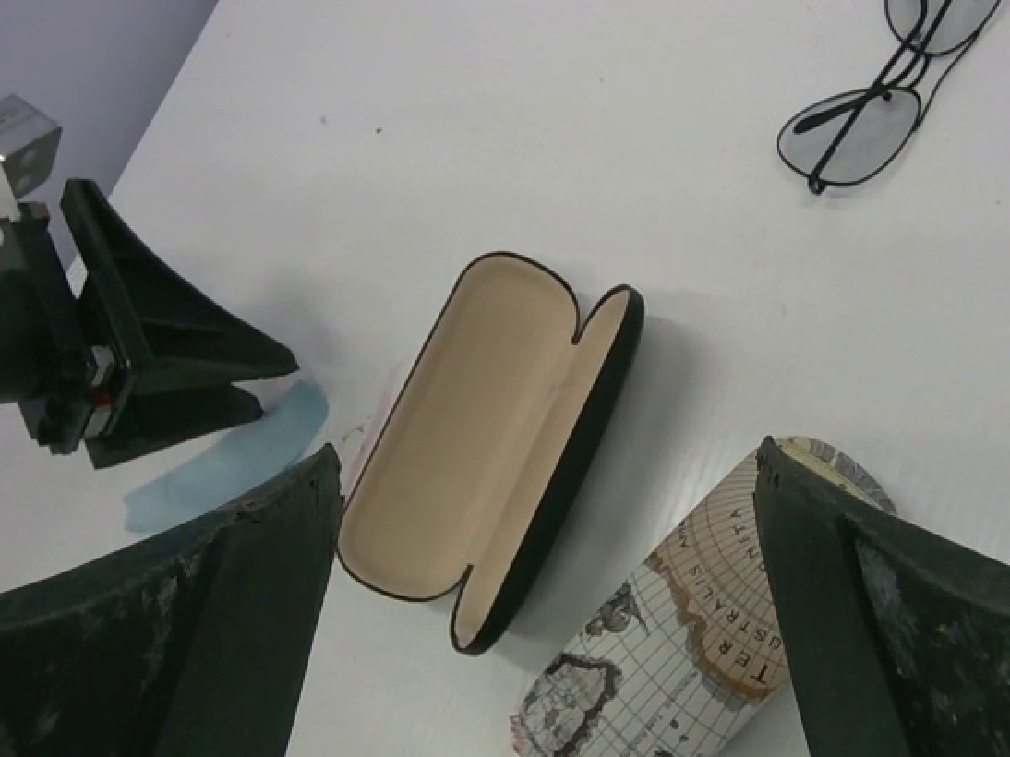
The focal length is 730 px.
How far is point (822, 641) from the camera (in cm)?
10.9
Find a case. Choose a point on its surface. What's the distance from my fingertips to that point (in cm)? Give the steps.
Where the fingertips would meet: pixel (545, 472), depth ~ 14.9 cm
Case: pixel (473, 473), depth ~ 33.8 cm
Forward = object depth - fingertip depth = 33.8 - 14.9 = 18.9 cm
Right of the fingertips ~ -4.1 cm
Down from the fingertips ~ 2.5 cm
Total distance = sqrt(forward**2 + right**2 + down**2) = sqrt(18.9**2 + (-4.1)**2 + 2.5**2) = 19.5 cm
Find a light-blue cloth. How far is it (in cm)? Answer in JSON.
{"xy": [257, 451], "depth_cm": 41.2}
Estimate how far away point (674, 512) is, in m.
0.294
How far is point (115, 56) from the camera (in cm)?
63.4
